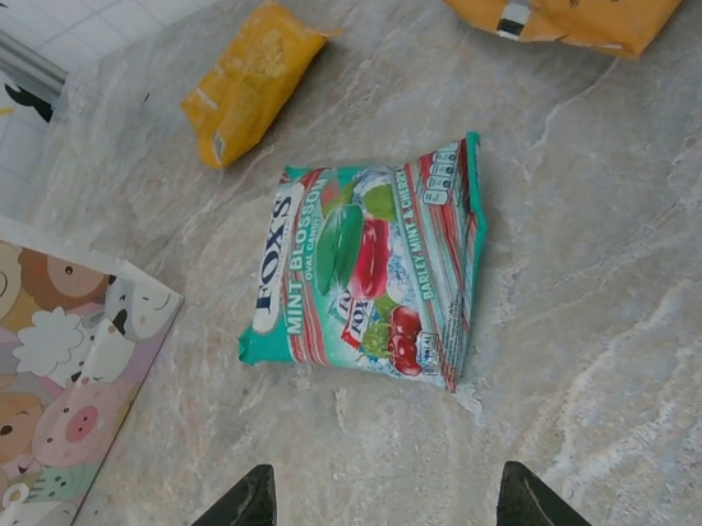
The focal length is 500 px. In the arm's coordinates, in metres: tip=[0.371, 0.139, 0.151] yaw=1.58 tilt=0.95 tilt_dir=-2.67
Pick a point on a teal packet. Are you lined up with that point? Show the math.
Teal packet: at (370, 258)
Going straight down, the gripper lands at: (572, 492)
Error right in the picture ≈ -0.076 m
Error up in the picture ≈ 0.114 m
Picture right, in the arm's axes = (cos(yaw), sin(yaw)) = (cos(1.58), sin(1.58)) = (-0.009, 1.000)
Picture up, in the arm's axes = (-sin(yaw), cos(yaw)) = (-1.000, -0.009)
Move = error right × picture right + error up × picture up = -0.076 × (-0.009, 1.000) + 0.114 × (-1.000, -0.009) = (-0.113, -0.077) m
Goal = tip + move = (0.371, 0.139) + (-0.113, -0.077) = (0.258, 0.062) m
Length of the move = √((-0.113)² + (-0.077)²) = 0.137 m
Lined up (within 0.02 m)? 0.137 ≥ 0.02, so no
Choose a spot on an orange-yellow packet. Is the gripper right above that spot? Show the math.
Orange-yellow packet: at (240, 96)
Going straight down, the gripper lands at: (572, 492)
Error right in the picture ≈ -0.197 m
Error up in the picture ≈ 0.286 m
Picture right, in the arm's axes = (cos(yaw), sin(yaw)) = (cos(1.58), sin(1.58)) = (-0.009, 1.000)
Picture up, in the arm's axes = (-sin(yaw), cos(yaw)) = (-1.000, -0.009)
Move = error right × picture right + error up × picture up = -0.197 × (-0.009, 1.000) + 0.286 × (-1.000, -0.009) = (-0.284, -0.200) m
Goal = tip + move = (0.371, 0.139) + (-0.284, -0.200) = (0.087, -0.061) m
Length of the move = √((-0.284)² + (-0.200)²) = 0.347 m
Lined up (within 0.02 m)? 0.347 ≥ 0.02, so no
